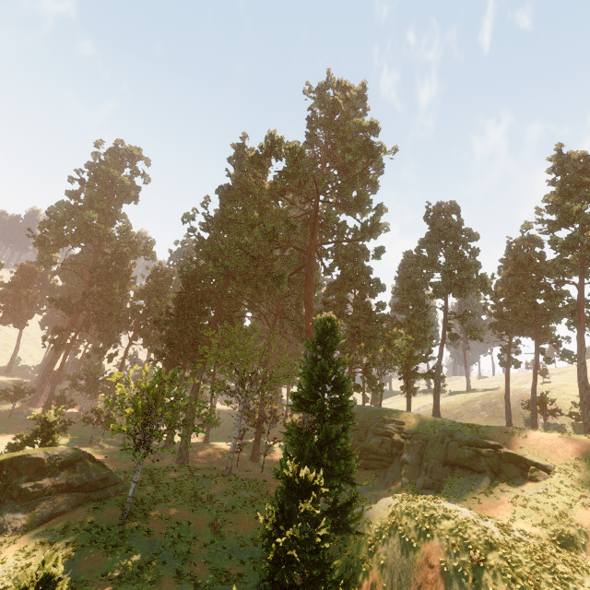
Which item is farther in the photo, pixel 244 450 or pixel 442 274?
pixel 244 450

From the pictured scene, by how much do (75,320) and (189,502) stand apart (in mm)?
46066

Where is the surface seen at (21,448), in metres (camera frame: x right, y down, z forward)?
(-26.94, 15.13, 29.08)

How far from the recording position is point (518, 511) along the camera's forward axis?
66.4 ft

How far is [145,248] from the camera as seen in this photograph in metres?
59.7

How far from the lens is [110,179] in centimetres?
5941

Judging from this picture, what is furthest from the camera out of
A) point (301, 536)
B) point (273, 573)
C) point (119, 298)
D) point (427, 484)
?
point (119, 298)

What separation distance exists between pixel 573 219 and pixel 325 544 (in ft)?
118

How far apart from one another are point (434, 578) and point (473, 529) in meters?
3.14

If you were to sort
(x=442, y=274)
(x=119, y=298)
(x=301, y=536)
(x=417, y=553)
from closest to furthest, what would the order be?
(x=301, y=536)
(x=417, y=553)
(x=442, y=274)
(x=119, y=298)

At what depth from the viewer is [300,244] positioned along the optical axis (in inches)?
1626

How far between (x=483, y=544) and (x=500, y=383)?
73751 millimetres

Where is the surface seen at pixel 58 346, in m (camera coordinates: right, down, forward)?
(-39.58, 8.56, 49.38)

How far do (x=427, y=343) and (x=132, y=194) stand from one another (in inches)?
2501

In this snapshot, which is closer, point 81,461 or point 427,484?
point 81,461

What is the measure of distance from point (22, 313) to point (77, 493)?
55687 millimetres

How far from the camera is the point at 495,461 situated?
79.2ft

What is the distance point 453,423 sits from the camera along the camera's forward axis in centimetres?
3269

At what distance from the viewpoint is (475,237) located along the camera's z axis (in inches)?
1582

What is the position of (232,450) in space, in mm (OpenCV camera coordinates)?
(-6809, 16998, 32281)

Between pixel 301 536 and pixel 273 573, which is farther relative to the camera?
pixel 273 573

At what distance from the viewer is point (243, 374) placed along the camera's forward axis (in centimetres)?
3469

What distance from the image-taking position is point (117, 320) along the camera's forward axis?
51562mm
